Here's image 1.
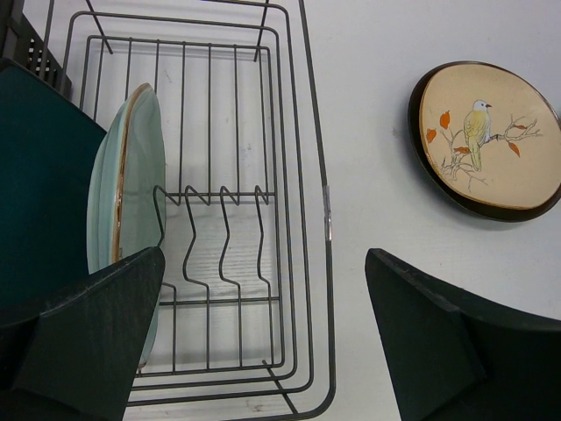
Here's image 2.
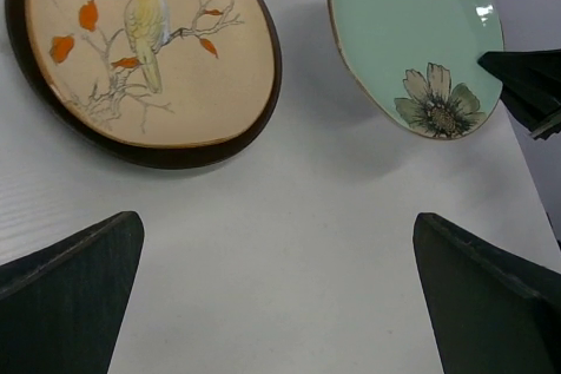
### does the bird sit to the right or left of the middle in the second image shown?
left

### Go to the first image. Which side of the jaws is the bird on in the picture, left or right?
right

